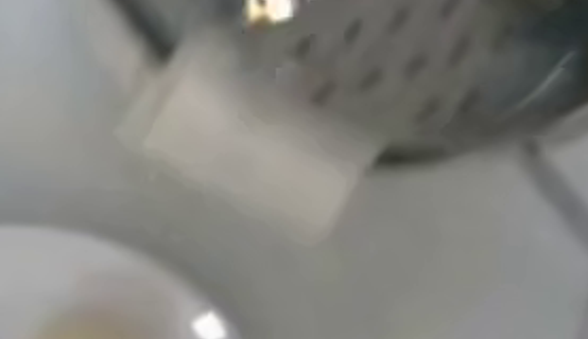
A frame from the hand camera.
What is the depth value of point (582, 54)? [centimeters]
33.6
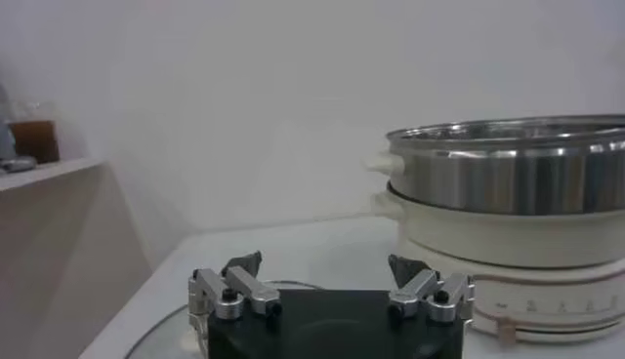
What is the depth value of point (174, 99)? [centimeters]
70.7
